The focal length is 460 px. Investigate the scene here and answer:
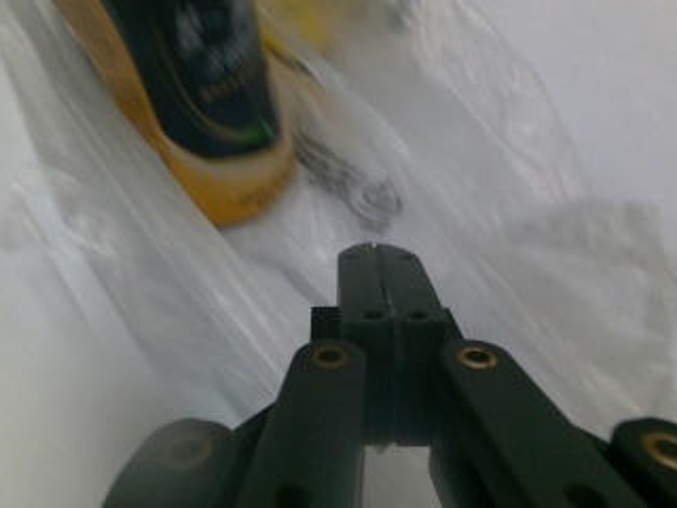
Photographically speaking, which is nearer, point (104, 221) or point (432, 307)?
point (432, 307)

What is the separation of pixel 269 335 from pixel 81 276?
77mm

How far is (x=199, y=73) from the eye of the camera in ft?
0.406

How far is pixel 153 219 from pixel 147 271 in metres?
0.019

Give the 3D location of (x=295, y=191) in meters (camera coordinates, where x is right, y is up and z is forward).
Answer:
(-0.016, 0.023, 0.173)

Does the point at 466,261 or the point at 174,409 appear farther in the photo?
the point at 466,261

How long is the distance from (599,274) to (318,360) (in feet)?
0.456

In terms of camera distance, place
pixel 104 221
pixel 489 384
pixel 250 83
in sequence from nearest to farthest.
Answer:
pixel 489 384, pixel 250 83, pixel 104 221

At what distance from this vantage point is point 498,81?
0.214 metres

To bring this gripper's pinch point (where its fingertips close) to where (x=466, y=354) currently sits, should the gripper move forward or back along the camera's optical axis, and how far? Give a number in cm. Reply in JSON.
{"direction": "back", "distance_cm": 4.1}

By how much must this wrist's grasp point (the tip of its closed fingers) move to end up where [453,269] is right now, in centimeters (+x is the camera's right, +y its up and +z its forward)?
(3.4, 0.1, 5.6)

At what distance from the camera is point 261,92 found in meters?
0.136

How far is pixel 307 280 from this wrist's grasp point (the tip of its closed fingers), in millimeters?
51

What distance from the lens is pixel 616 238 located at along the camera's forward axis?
17.5cm

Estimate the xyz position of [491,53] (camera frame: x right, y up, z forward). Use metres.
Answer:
(0.074, 0.097, 0.223)

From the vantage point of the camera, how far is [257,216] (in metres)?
0.167

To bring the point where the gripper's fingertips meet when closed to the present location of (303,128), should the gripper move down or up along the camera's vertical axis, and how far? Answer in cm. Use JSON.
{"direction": "up", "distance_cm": 5.6}

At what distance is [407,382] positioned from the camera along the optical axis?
0.079m

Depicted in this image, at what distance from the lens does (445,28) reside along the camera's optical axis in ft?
0.739

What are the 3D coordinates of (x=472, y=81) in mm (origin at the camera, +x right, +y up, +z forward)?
(62, 79, 211)

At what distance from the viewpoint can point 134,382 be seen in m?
0.146

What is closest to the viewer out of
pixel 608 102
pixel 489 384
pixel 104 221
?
pixel 489 384

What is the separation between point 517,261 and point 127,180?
146 mm

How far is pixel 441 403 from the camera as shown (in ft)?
0.244

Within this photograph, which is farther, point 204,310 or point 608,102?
point 608,102

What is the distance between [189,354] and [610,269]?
0.493 ft

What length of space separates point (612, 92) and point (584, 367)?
5.50 inches
